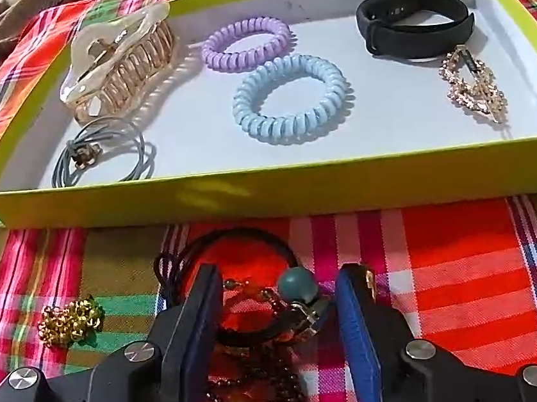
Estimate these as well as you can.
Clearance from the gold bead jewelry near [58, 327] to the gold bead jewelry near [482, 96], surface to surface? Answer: 172 millimetres
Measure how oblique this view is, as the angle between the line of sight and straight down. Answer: 36 degrees
